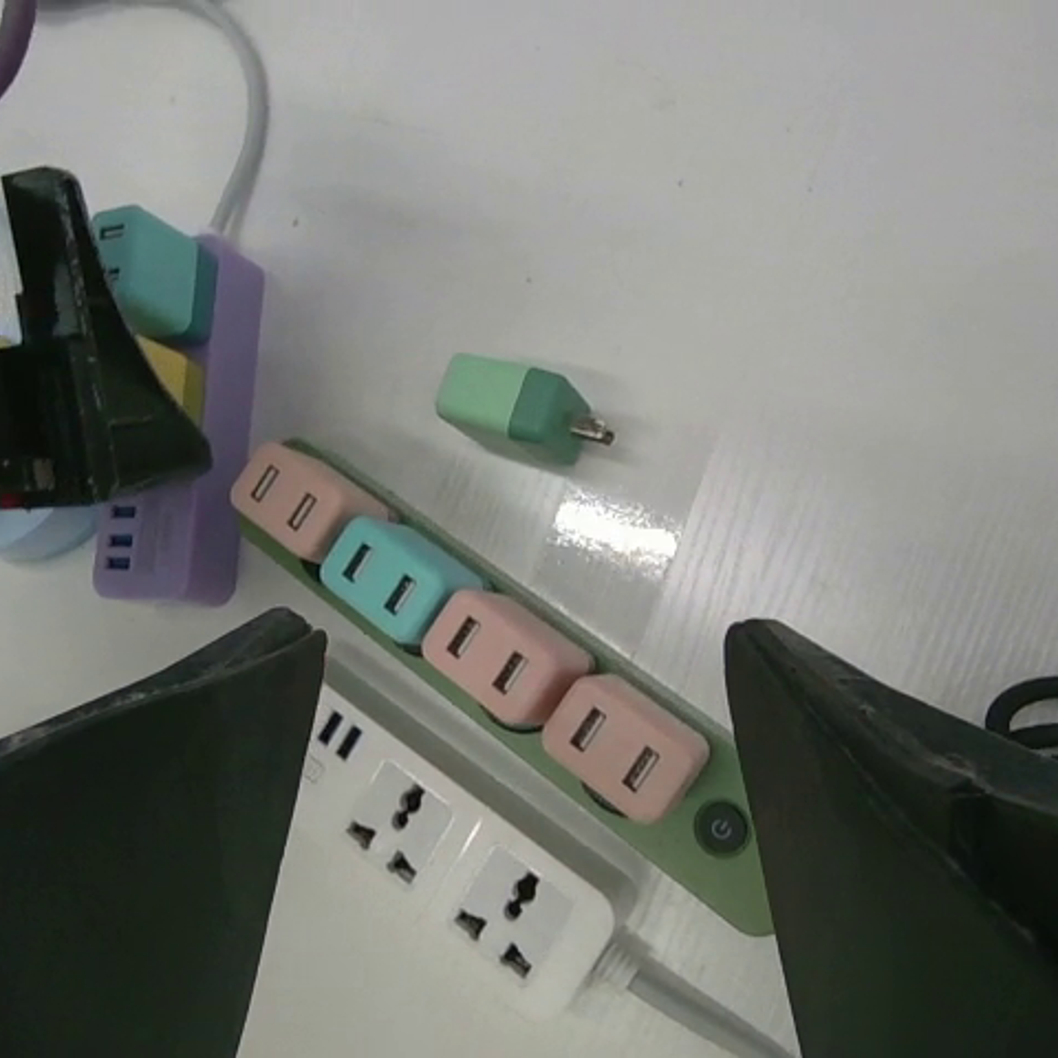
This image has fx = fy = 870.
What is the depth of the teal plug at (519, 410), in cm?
31.7
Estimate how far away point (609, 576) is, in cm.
32.4
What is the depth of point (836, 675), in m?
0.11
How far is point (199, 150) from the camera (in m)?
0.42
